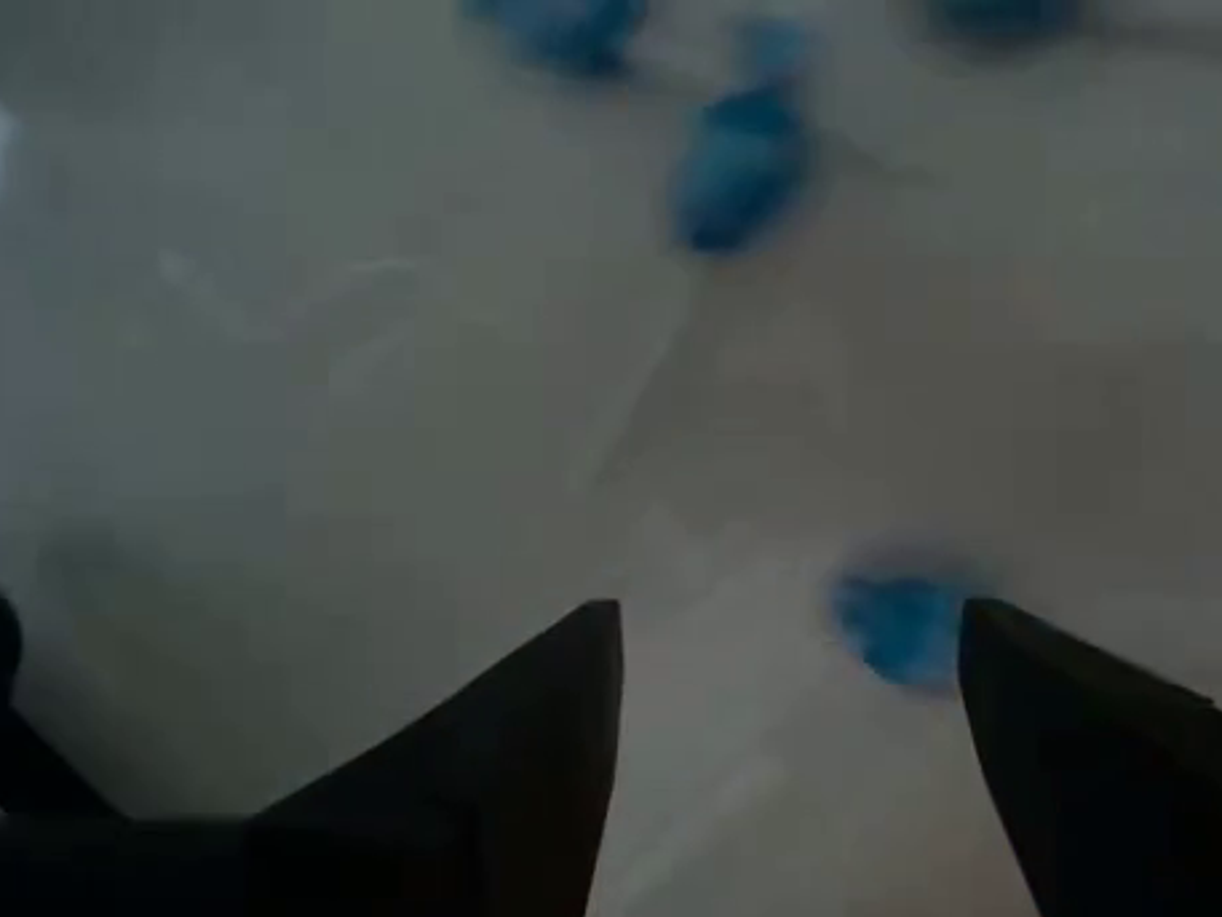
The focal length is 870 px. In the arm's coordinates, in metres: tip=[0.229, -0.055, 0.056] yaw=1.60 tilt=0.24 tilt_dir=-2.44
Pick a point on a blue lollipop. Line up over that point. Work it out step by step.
Blue lollipop: pixel (897, 621)
Where the gripper would land: (821, 534)
Error right in the picture: about 0.014 m
Error up in the picture: about -0.017 m
Picture right, in the arm's axes = (cos(yaw), sin(yaw)) = (cos(1.60), sin(1.60)) = (-0.029, 1.000)
Picture up, in the arm's axes = (-sin(yaw), cos(yaw)) = (-1.000, -0.029)
Move = error right * picture right + error up * picture up = 0.014 * (-0.029, 1.000) + (-0.017) * (-1.000, -0.029) = (0.017, 0.014) m
New position = tip + move = (0.229, -0.055) + (0.017, 0.014) = (0.246, -0.041) m
Length of the move = sqrt(0.017^2 + 0.014^2) = 0.022 m
Lined up before the move (within 0.02 m)? 0.022 >= 0.02, so no
